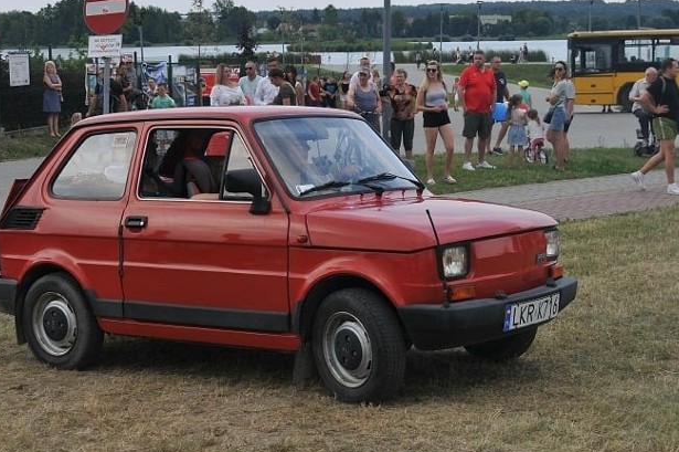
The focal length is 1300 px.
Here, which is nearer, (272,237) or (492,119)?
(272,237)

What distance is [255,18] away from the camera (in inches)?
2250

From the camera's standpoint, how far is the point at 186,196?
756cm

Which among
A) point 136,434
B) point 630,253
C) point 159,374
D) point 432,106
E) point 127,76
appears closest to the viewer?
point 136,434

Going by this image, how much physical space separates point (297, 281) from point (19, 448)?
1701mm

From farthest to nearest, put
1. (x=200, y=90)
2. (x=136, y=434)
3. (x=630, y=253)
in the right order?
(x=200, y=90)
(x=630, y=253)
(x=136, y=434)

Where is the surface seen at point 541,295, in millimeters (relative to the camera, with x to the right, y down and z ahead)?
(1080, 372, 6966)

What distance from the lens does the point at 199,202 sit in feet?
24.3

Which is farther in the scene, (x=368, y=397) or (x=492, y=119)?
(x=492, y=119)

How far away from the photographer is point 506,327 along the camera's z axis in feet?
22.0

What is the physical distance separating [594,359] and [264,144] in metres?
2.28

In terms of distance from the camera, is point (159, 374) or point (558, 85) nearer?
point (159, 374)

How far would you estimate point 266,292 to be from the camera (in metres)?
7.01

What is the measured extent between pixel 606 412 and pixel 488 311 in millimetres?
766

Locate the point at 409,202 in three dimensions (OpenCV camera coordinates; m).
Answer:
(0.38, -0.13, 7.19)

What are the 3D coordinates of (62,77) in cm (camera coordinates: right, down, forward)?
(-667, -356, 3107)

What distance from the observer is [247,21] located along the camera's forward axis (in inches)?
1932

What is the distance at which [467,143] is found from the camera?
2096 cm

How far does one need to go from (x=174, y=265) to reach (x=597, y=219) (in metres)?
8.05

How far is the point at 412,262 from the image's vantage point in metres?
6.48

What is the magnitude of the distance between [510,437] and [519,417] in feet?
1.29

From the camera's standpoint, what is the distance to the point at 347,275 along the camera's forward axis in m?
6.71

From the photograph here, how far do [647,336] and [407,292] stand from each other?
235 cm
